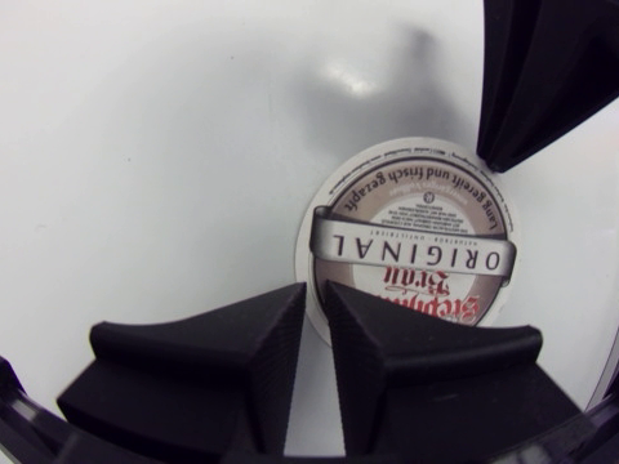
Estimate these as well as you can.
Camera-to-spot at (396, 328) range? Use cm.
6.5
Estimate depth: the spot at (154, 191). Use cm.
10.9
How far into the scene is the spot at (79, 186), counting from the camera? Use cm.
10.3
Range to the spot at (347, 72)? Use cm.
12.5
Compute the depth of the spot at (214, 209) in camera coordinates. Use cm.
11.3
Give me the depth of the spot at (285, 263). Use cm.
11.6
